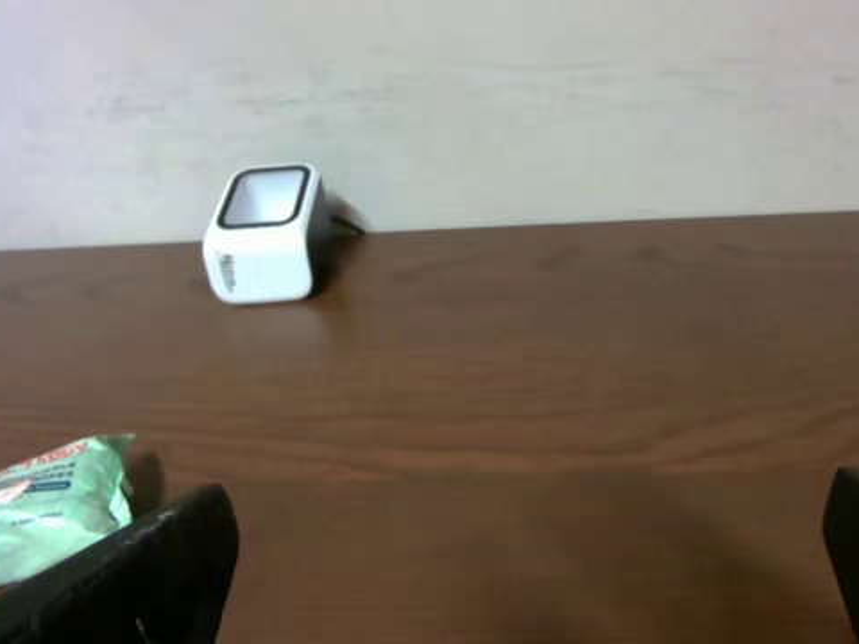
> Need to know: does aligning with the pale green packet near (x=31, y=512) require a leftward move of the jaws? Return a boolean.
True
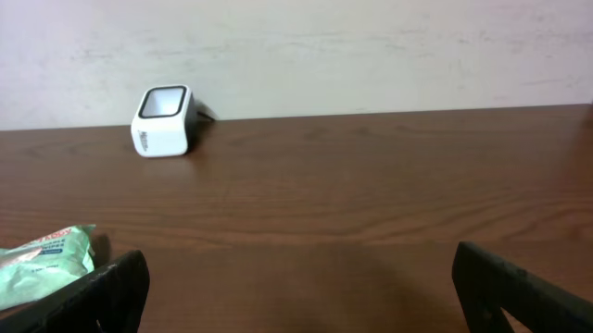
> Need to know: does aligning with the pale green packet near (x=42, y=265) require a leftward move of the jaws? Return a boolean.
True
